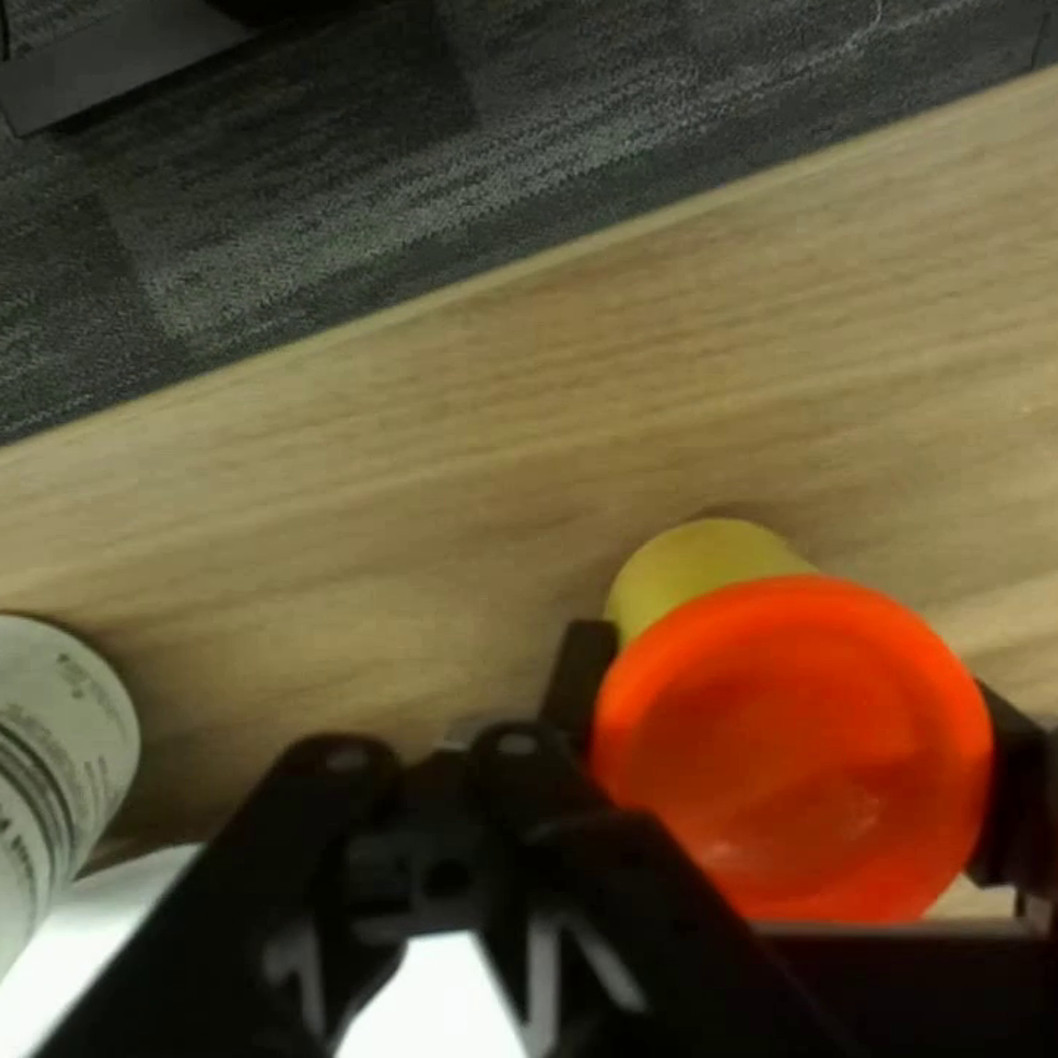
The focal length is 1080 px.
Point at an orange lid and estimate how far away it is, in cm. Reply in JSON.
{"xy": [795, 736], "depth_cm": 13.9}
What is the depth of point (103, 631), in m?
0.19
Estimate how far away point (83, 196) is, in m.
1.19
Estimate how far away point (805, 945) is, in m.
0.10
